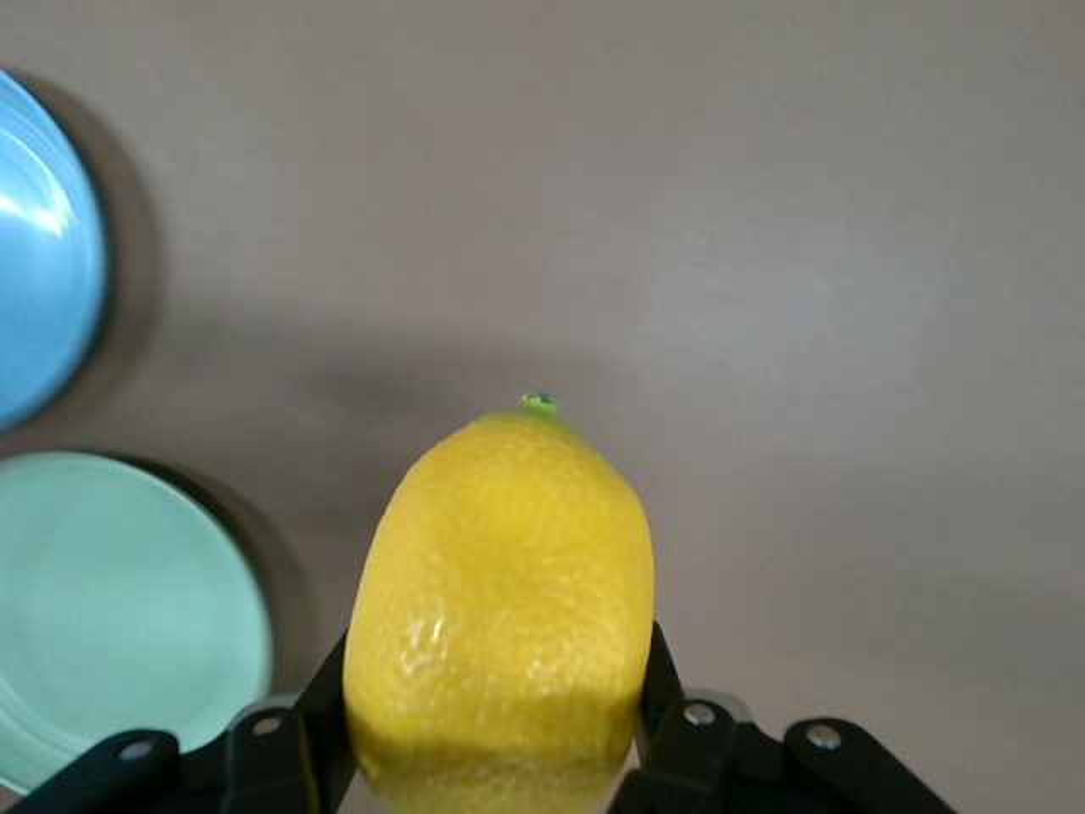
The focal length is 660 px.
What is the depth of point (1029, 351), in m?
0.32
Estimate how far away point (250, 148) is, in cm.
33.0
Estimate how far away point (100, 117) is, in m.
0.33
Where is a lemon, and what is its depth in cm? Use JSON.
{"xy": [499, 636], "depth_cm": 10.9}
